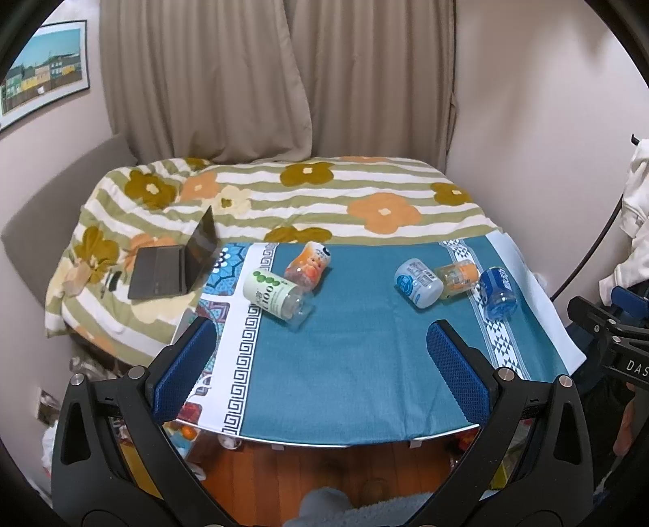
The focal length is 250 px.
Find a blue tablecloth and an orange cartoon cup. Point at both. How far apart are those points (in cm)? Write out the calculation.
Blue tablecloth: at (349, 365), depth ≈ 34.3 cm
Orange cartoon cup: at (308, 266), depth ≈ 42.5 cm
Gap across the image ≈ 15.8 cm
Depth gap = 42.5 - 34.3 = 8.2 cm
Straight-line distance = sqrt(gap across the image^2 + depth gap^2) = sqrt(15.8^2 + 8.2^2) = 17.8 cm
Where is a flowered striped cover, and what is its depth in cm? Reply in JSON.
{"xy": [284, 199], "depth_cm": 105.5}
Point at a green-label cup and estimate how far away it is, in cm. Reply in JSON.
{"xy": [276, 298], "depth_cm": 37.4}
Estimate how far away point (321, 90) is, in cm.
124.3
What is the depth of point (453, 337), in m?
0.093
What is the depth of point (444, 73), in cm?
111.0
